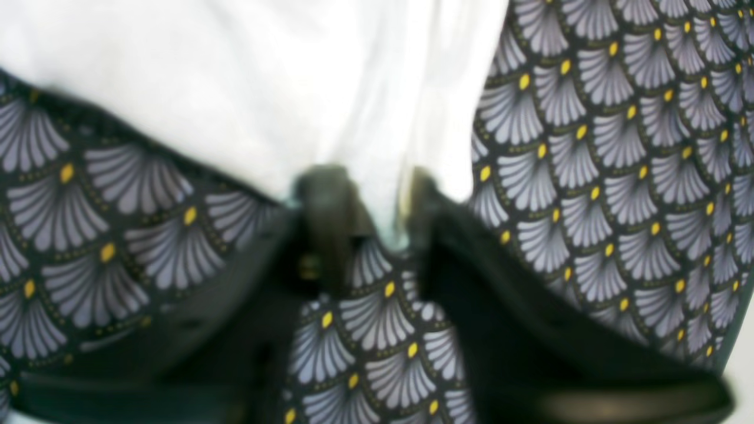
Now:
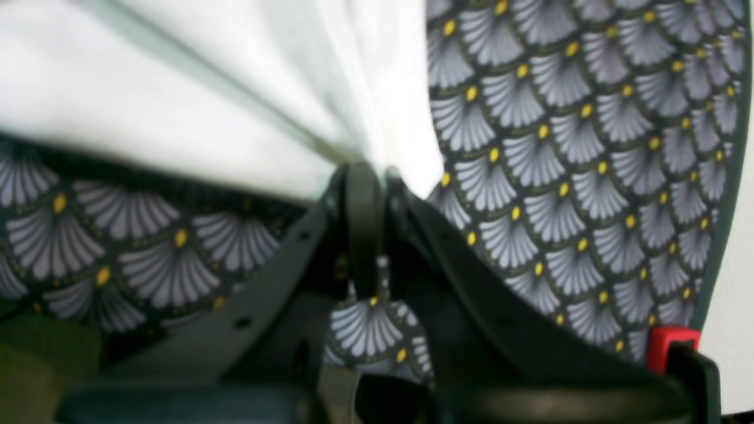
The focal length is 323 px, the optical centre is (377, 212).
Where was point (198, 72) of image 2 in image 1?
out of view
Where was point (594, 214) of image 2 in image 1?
out of view
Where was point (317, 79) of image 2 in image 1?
out of view
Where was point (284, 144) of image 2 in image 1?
out of view
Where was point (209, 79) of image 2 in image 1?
out of view
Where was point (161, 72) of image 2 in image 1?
out of view
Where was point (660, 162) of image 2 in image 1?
out of view
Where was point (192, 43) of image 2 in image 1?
out of view
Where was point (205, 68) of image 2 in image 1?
out of view
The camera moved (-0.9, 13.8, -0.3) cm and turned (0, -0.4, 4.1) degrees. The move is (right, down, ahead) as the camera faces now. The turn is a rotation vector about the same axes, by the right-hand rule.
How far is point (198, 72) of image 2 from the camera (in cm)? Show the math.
In image 1: out of view, so can't triangulate
Estimated depth: about 10.7 cm
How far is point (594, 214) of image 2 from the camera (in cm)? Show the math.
In image 1: out of view, so can't triangulate
Estimated depth: about 16.1 cm
